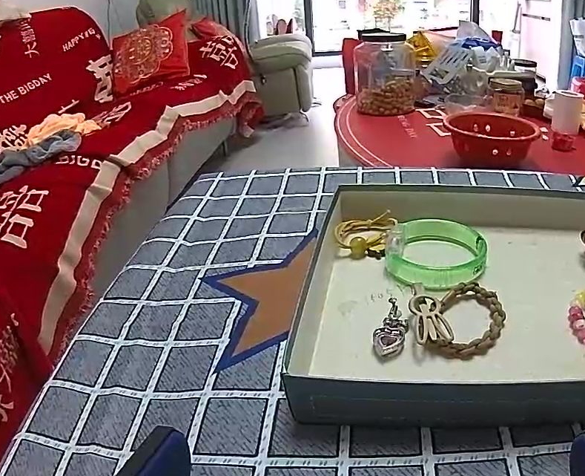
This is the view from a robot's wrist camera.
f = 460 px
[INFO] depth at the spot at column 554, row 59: 117.6 inches
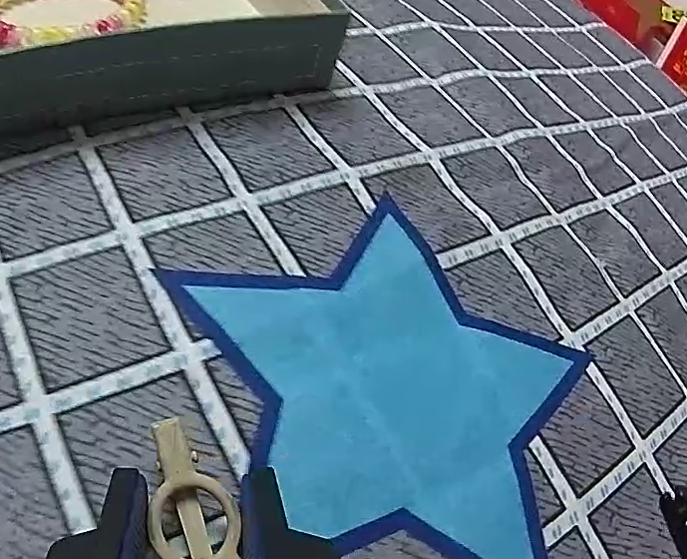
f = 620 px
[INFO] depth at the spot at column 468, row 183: 9.1 inches
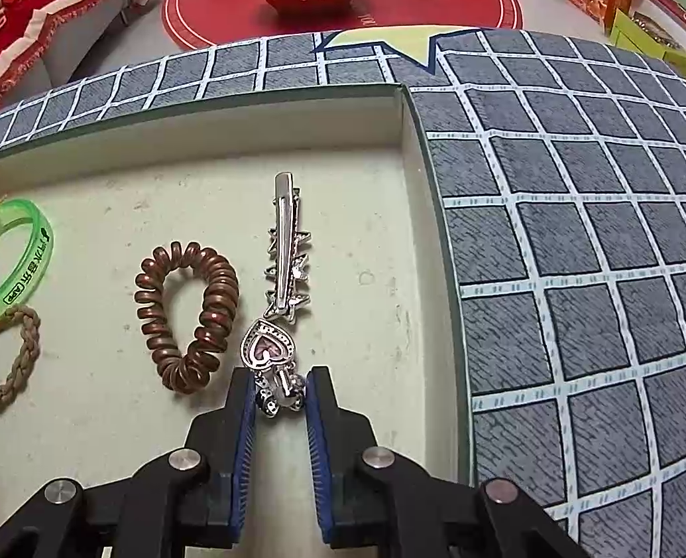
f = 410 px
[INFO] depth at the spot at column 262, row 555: 4.2 inches
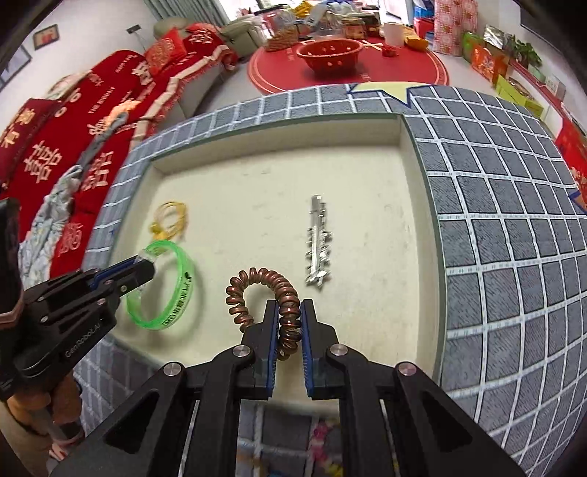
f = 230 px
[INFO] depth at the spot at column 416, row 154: 5.2 inches
